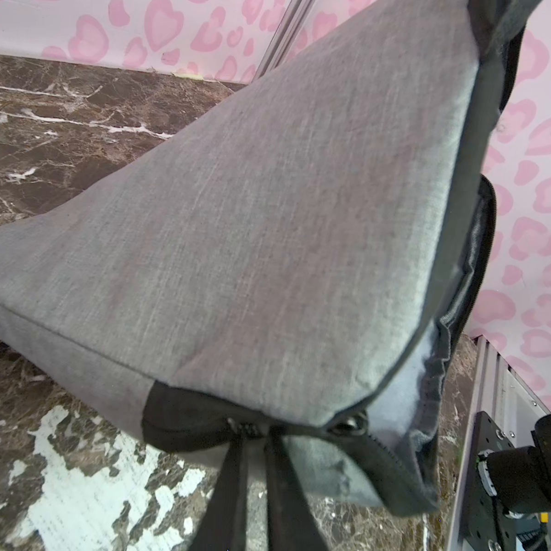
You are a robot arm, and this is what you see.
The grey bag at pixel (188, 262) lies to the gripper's left.
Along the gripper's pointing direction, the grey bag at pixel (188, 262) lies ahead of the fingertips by 2.0 in.
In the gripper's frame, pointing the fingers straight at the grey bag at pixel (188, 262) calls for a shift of 1.1 in to the left and 1.4 in up.
